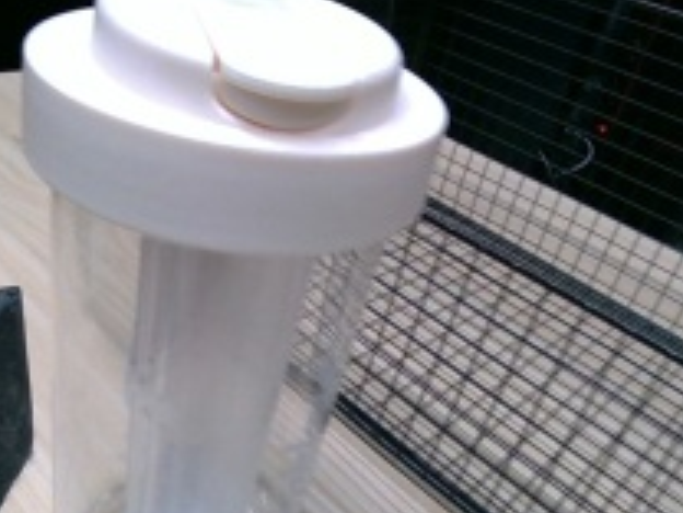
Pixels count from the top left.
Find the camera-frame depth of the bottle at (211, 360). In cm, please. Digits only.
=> 14.1
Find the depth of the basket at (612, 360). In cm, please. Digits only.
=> 39.2
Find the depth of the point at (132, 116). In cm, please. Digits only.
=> 11.1
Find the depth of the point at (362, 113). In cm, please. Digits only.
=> 12.4
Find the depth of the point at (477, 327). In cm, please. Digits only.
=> 39.3
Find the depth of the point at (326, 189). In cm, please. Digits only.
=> 11.9
